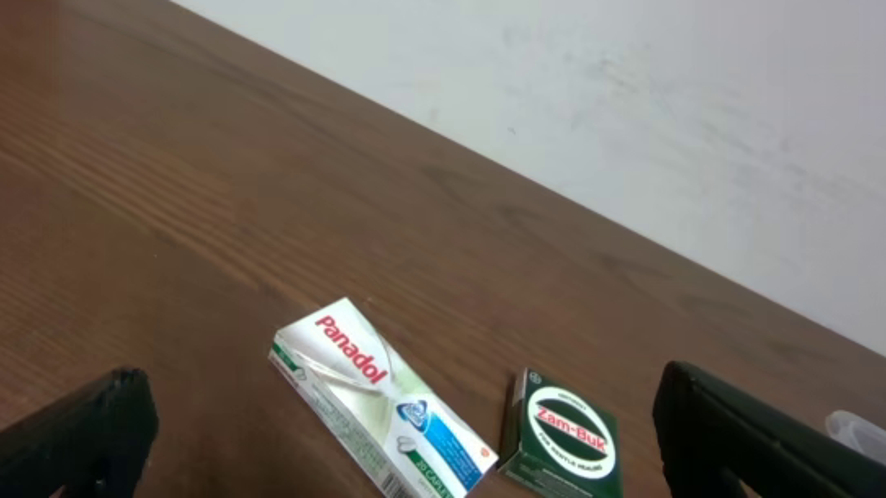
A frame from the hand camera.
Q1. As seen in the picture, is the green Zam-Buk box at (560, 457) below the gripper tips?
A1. Yes.

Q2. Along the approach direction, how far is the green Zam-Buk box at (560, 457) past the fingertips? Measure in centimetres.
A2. 12.2 cm.

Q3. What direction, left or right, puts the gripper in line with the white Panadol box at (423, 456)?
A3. Right.

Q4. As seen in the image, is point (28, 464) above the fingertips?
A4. No.

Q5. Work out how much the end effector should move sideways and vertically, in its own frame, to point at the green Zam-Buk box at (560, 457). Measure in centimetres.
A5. Right by 9.0 cm / down by 17.2 cm.

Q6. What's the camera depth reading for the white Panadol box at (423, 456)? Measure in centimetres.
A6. 24.5 cm.

